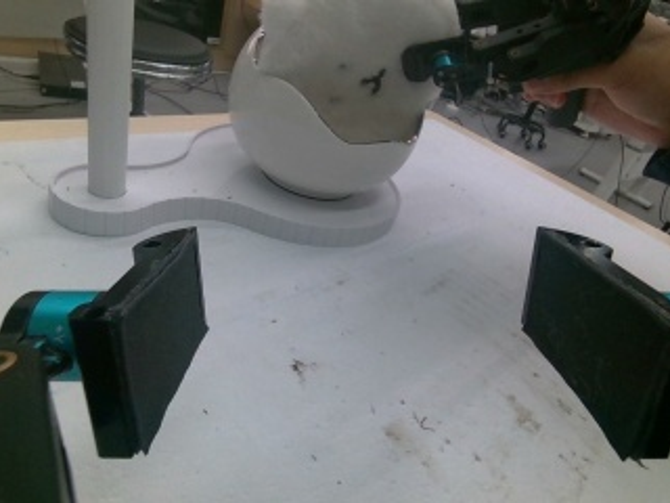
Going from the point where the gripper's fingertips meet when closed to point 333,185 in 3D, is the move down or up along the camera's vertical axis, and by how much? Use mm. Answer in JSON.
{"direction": "up", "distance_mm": 51}

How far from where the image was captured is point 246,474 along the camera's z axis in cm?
16.4

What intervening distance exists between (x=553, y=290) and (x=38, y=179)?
0.957 feet

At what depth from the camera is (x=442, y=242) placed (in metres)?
0.36

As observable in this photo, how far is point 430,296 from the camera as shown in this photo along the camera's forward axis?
293mm

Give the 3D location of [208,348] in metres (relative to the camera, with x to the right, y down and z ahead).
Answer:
(-0.058, 0.044, 0.205)

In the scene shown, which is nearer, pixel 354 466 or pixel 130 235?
pixel 354 466

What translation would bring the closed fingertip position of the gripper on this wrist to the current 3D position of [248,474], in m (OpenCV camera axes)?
(-0.039, 0.074, 0.050)

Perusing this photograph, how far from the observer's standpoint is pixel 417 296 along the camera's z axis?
288mm

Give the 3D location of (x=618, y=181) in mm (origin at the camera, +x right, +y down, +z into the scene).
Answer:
(1941, -480, 3136)

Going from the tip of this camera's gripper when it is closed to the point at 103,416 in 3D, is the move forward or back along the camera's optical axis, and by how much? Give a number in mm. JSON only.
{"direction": "back", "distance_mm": 43}

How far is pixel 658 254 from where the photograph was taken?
0.48 meters

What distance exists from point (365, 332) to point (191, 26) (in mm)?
2894

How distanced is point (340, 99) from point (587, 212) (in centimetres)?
37.5

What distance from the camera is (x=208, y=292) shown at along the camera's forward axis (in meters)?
0.24

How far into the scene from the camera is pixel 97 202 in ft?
0.82

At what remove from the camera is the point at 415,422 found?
0.21 m

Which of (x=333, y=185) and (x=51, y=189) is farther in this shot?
(x=333, y=185)

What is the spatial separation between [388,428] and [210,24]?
299.3cm

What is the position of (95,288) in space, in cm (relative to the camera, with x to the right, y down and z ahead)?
(-11.5, 1.8, 21.5)

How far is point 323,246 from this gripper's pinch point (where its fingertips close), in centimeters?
19.1

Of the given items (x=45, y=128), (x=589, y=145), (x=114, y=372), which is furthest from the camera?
(x=589, y=145)

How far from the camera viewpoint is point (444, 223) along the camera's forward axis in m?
0.39

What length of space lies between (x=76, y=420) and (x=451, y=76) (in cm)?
26.8

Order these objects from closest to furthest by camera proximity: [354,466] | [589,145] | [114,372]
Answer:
[114,372] → [354,466] → [589,145]

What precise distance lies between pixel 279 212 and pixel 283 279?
0.177 ft

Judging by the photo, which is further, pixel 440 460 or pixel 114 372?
pixel 440 460
